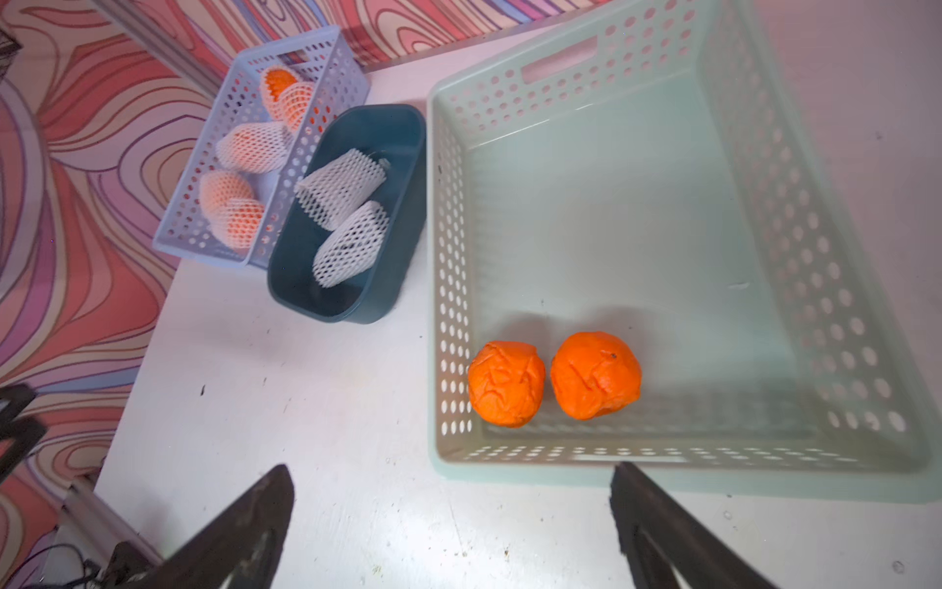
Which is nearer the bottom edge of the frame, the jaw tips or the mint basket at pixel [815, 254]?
the jaw tips
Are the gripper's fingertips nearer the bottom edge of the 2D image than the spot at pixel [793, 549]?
no
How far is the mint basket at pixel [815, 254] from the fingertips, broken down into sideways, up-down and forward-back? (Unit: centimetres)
right 21.3, up 2.0 and forward 12.4
